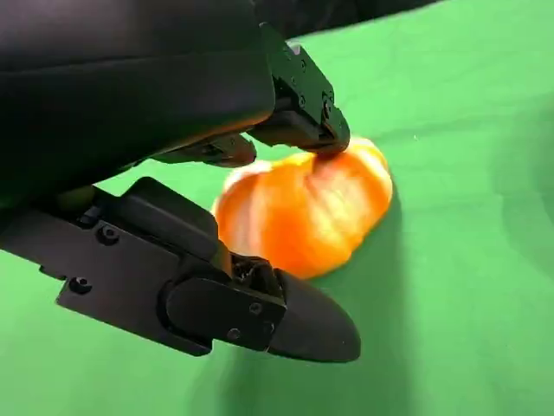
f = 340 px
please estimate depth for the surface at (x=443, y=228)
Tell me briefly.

Depth: 7.1 inches.

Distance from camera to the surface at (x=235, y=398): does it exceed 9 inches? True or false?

false

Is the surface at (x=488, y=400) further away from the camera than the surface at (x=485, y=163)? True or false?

false

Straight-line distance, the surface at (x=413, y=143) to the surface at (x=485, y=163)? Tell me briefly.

They're about 2.0 inches apart.

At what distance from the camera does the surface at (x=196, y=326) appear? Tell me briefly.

Somewhere near 3.4 inches.

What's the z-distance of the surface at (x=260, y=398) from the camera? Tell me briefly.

Close to 5.9 inches.

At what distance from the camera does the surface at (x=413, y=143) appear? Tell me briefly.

That's 9.4 inches.

